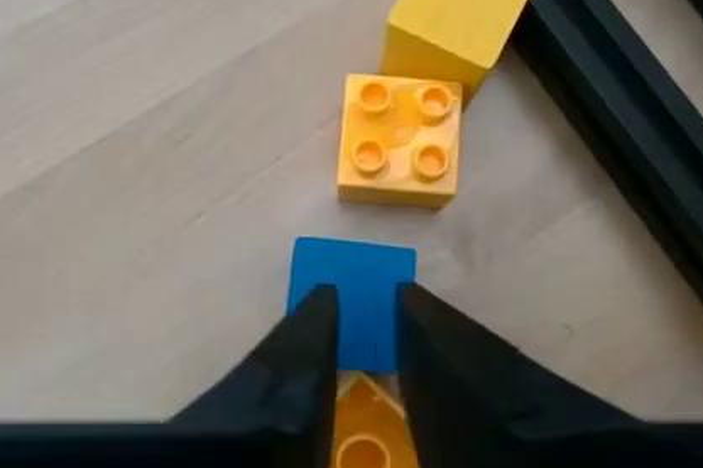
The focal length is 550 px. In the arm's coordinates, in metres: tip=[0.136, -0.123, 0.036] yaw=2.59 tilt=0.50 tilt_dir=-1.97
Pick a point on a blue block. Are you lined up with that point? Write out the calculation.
Blue block: pixel (352, 291)
Going straight down, the gripper lands at: (377, 306)
Gap right in the image ≈ -0.005 m
Gap up in the image ≈ 0.003 m
Image right, in the arm's axes = (cos(yaw), sin(yaw)) = (cos(2.59), sin(2.59)) = (-0.852, 0.524)
Image up, in the arm's axes = (-sin(yaw), cos(yaw)) = (-0.524, -0.852)
Move = gap right × image right + gap up × image up = -0.005 × (-0.852, 0.524) + 0.003 × (-0.524, -0.852) = (0.003, -0.005) m
Goal = tip + move = (0.136, -0.123) + (0.003, -0.005) = (0.139, -0.128) m
Length of the move = √(0.003² + (-0.005)²) = 0.006 m
Lined up (within 0.02 m)? 0.006 < 0.02, so yes
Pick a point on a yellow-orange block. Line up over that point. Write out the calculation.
Yellow-orange block: pixel (360, 438)
Going straight down, the gripper lands at: (377, 306)
Gap right in the image ≈ -0.004 m
Gap up in the image ≈ -0.033 m
Image right, in the arm's axes = (cos(yaw), sin(yaw)) = (cos(2.59), sin(2.59)) = (-0.852, 0.524)
Image up, in the arm's axes = (-sin(yaw), cos(yaw)) = (-0.524, -0.852)
Move = gap right × image right + gap up × image up = -0.004 × (-0.852, 0.524) + (-0.033) × (-0.524, -0.852) = (0.021, 0.026) m
Goal = tip + move = (0.136, -0.123) + (0.021, 0.026) = (0.157, -0.097) m
Length of the move = √(0.021² + 0.026²) = 0.033 m
Already lined up (within 0.02 m)? 0.033 ≥ 0.02, so no
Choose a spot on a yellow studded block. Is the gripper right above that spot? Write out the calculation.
Yellow studded block: pixel (403, 139)
Going straight down, the gripper lands at: (377, 306)
Gap right in the image ≈ 0.007 m
Gap up in the image ≈ 0.043 m
Image right, in the arm's axes = (cos(yaw), sin(yaw)) = (cos(2.59), sin(2.59)) = (-0.852, 0.524)
Image up, in the arm's axes = (-sin(yaw), cos(yaw)) = (-0.524, -0.852)
Move = gap right × image right + gap up × image up = 0.007 × (-0.852, 0.524) + 0.043 × (-0.524, -0.852) = (-0.028, -0.033) m
Goal = tip + move = (0.136, -0.123) + (-0.028, -0.033) = (0.108, -0.156) m
Length of the move = √((-0.028)² + (-0.033)²) = 0.043 m
Lined up (within 0.02 m)? 0.043 ≥ 0.02, so no
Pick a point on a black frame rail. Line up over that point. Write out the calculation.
Black frame rail: pixel (661, 132)
Going straight down, the gripper lands at: (377, 306)
Gap right in the image ≈ 0.079 m
Gap up in the image ≈ 0.046 m
Image right, in the arm's axes = (cos(yaw), sin(yaw)) = (cos(2.59), sin(2.59)) = (-0.852, 0.524)
Image up, in the arm's axes = (-sin(yaw), cos(yaw)) = (-0.524, -0.852)
Move = gap right × image right + gap up × image up = 0.079 × (-0.852, 0.524) + 0.046 × (-0.524, -0.852) = (-0.091, 0.002) m
Goal = tip + move = (0.136, -0.123) + (-0.091, 0.002) = (0.045, -0.121) m
Length of the move = √((-0.091)² + 0.002²) = 0.091 m
Already lined up (within 0.02 m)? 0.091 ≥ 0.02, so no
